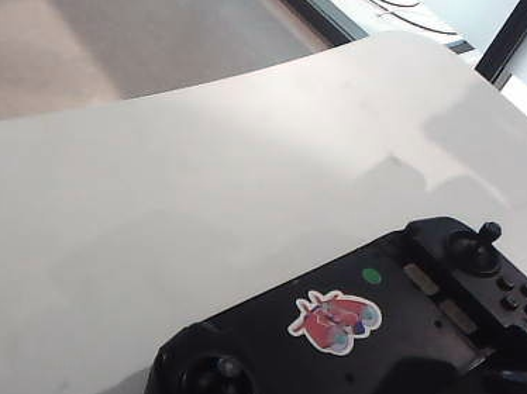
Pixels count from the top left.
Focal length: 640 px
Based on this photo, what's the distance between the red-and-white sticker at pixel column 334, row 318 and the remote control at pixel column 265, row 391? About 69 mm
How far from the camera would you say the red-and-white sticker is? About 327 mm
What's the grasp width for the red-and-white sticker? About 38 mm
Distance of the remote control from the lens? About 278 mm
